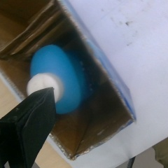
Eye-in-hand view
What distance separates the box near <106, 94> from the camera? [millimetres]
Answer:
~328 mm
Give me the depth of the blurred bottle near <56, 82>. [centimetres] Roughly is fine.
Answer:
~15 cm
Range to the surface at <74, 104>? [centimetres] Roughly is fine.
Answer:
~18 cm
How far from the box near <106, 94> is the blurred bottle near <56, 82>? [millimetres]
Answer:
~195 mm
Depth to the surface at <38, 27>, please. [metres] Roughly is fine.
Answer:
~0.19 m
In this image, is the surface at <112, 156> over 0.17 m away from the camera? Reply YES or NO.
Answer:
YES
